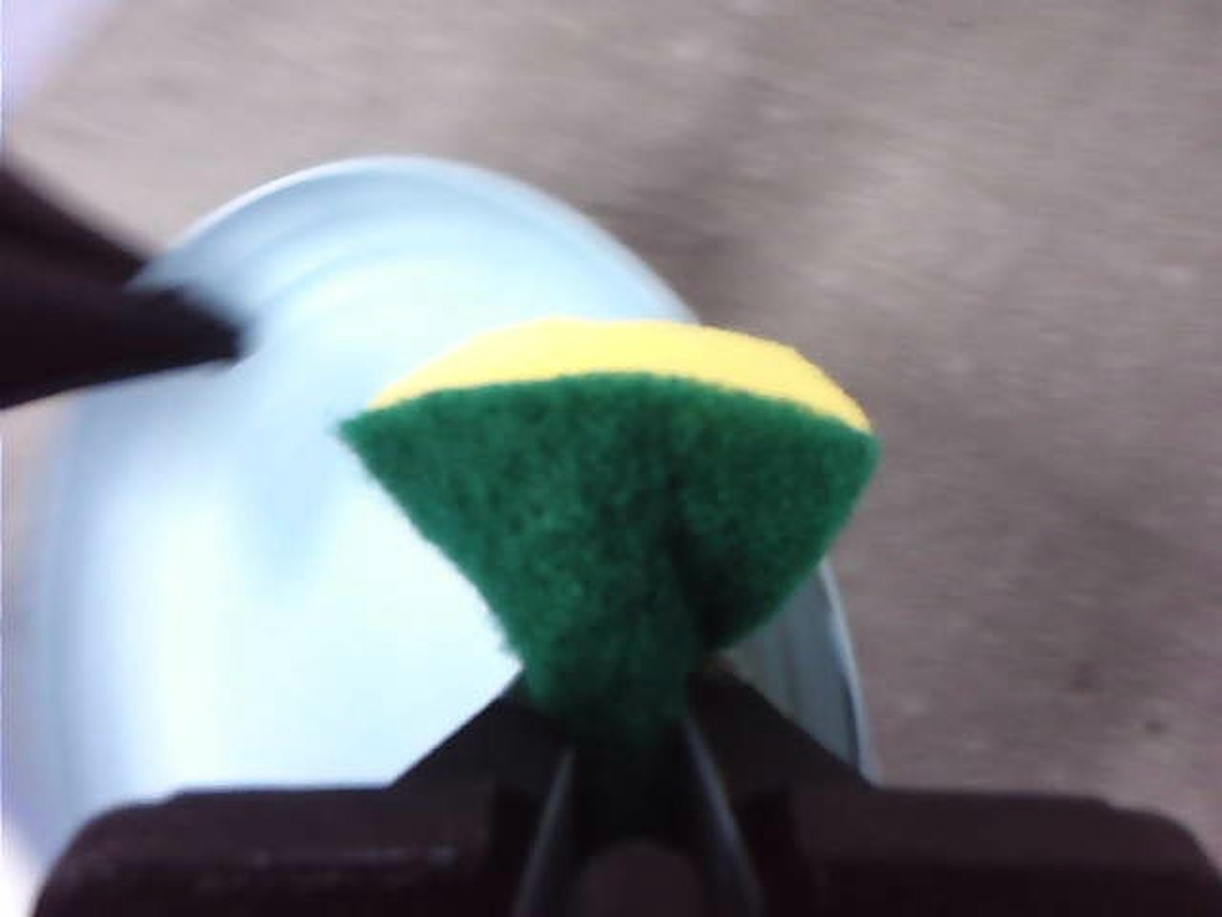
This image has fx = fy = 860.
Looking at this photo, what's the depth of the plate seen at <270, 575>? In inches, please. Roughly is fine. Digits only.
9

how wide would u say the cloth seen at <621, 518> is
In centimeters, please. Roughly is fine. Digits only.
5

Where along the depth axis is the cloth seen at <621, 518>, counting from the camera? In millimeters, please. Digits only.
89

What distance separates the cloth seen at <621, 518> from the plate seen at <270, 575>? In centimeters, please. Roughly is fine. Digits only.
16

